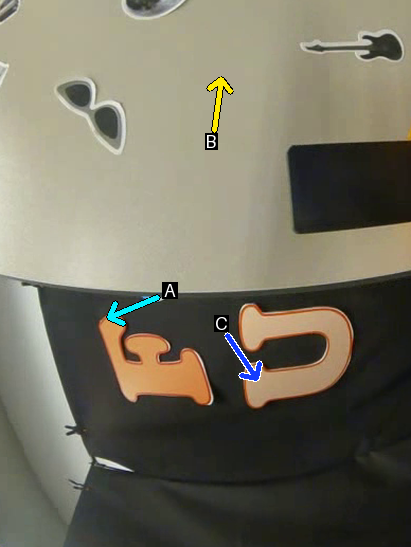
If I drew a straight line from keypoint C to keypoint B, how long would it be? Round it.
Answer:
33 inches
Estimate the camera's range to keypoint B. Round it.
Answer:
6 inches
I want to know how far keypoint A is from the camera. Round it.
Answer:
36 inches
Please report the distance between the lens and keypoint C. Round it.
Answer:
35 inches
